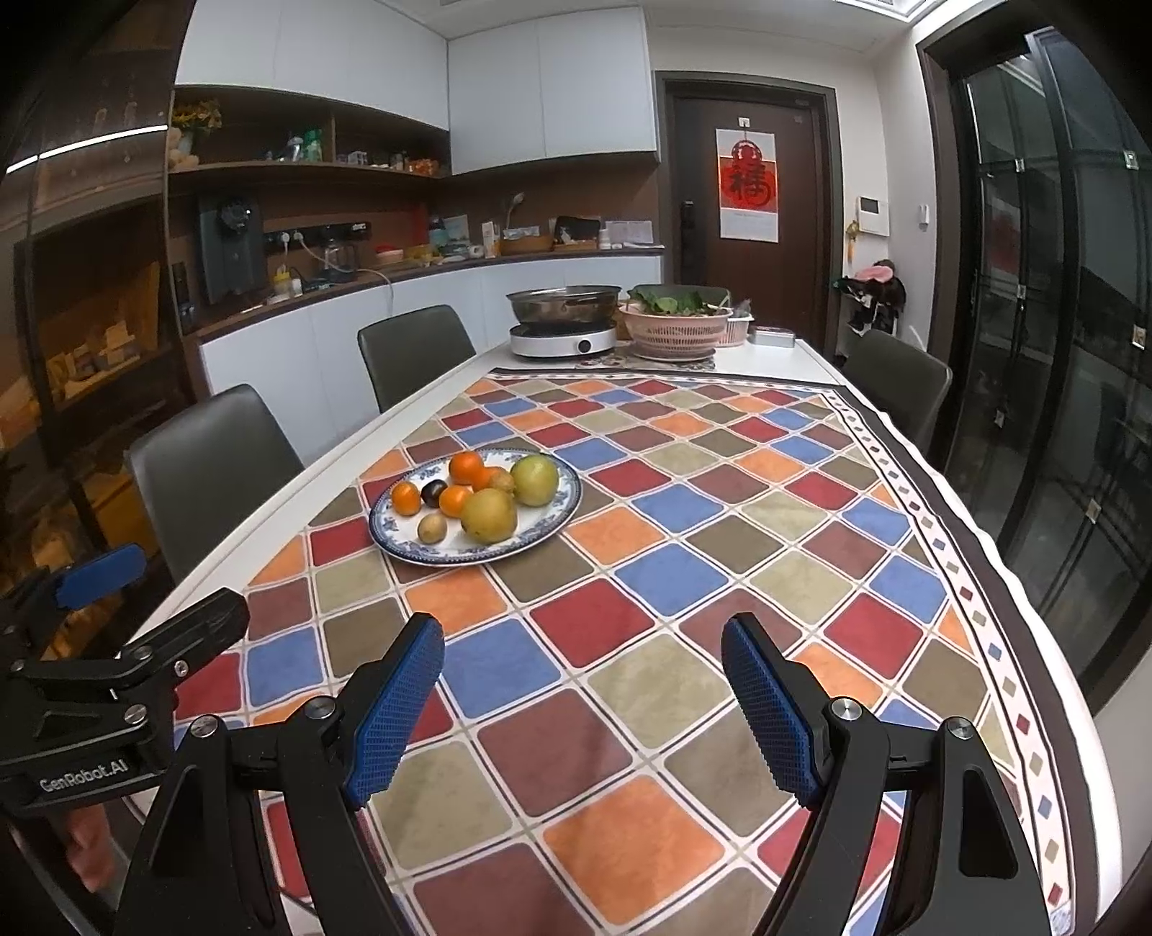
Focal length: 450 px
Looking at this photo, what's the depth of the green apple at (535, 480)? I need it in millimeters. 419mm
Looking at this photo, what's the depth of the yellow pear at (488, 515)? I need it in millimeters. 370mm
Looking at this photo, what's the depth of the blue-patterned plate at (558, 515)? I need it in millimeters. 404mm
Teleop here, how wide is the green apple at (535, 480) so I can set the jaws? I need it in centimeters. 4.6cm
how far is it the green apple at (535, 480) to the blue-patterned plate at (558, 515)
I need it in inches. 1.7in
